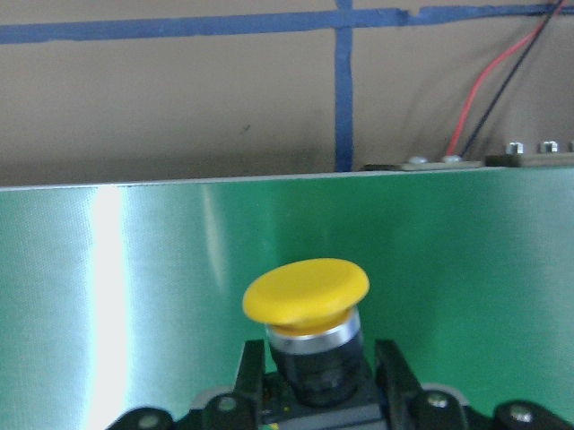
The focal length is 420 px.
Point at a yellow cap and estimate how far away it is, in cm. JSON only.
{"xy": [303, 297], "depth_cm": 13.0}
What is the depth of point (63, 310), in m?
0.18
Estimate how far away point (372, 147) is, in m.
0.24
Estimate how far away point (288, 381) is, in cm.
13.1
